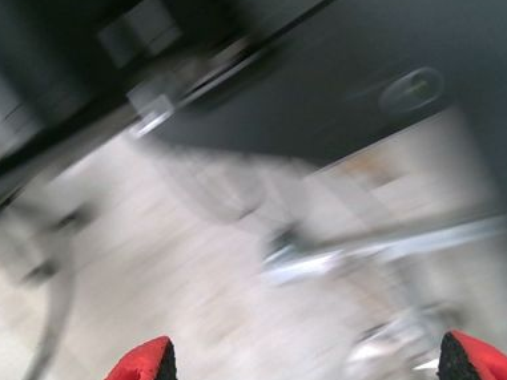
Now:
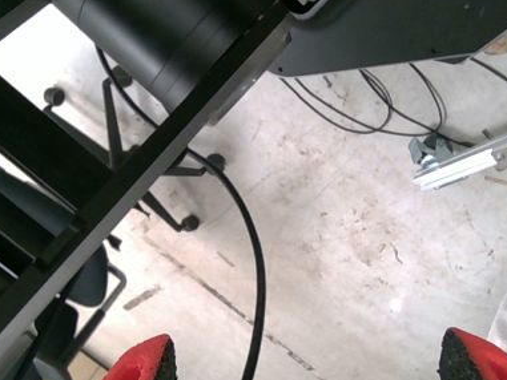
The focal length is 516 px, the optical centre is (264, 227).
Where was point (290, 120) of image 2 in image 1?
[157, 195]
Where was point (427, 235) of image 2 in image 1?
[266, 330]
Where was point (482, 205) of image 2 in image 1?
[317, 309]
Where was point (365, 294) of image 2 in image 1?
out of view
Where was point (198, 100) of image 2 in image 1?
[36, 147]
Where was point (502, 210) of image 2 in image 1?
[333, 317]
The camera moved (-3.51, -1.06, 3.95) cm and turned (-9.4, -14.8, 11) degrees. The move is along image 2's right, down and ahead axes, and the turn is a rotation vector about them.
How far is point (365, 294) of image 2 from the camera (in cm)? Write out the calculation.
Same point in image 1: out of view, so can't triangulate
Estimated depth ~ 187.0 cm
